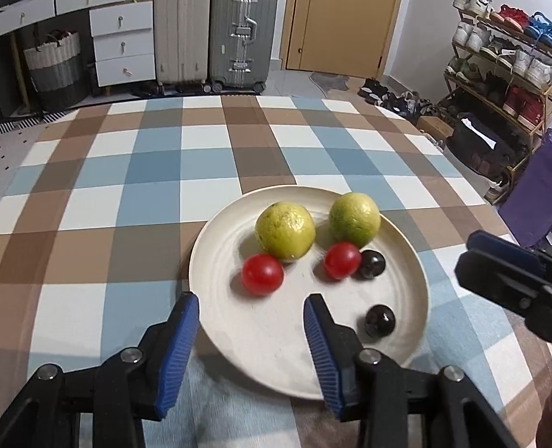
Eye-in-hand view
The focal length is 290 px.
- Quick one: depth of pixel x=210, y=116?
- about 42.4 cm
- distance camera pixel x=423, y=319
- about 20.4 cm
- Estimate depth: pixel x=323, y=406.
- about 17.2 cm
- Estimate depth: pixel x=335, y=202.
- about 25.9 cm
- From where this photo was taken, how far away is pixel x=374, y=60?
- about 212.3 cm
